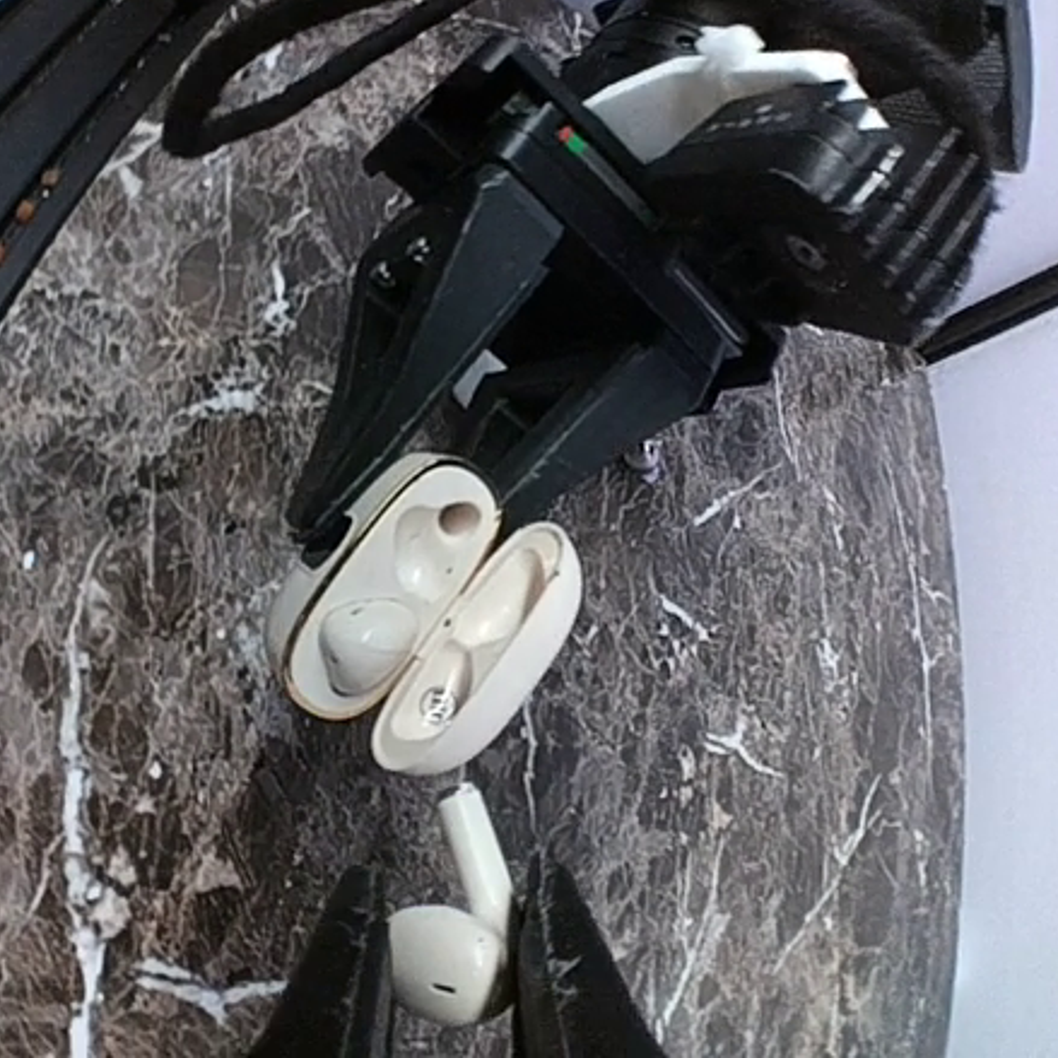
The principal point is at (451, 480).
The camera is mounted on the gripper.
**Can you work out the 3D position of the earbud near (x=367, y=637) relative to the camera? Please use x right, y down, z forward and give the numbers in centimeters.**
(-1.4, 2.6, 13.7)

